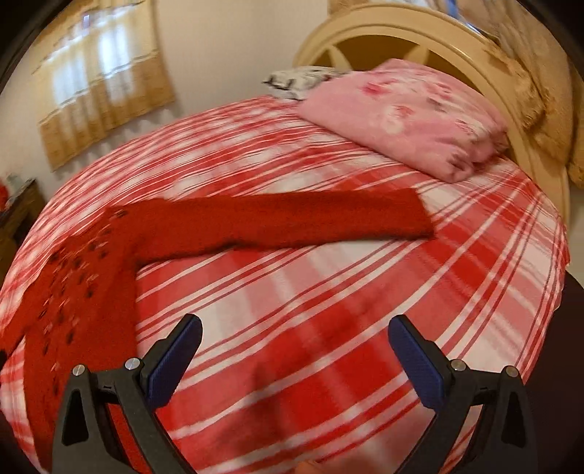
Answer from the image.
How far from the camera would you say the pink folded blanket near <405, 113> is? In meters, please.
about 0.341 meters

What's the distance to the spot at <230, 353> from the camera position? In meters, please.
about 0.159 meters

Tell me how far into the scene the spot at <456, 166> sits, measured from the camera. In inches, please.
about 12.1 inches

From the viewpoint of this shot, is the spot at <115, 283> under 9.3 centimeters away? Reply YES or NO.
NO

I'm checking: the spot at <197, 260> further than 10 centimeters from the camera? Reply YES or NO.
YES

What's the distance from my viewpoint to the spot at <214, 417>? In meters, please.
about 0.123 meters

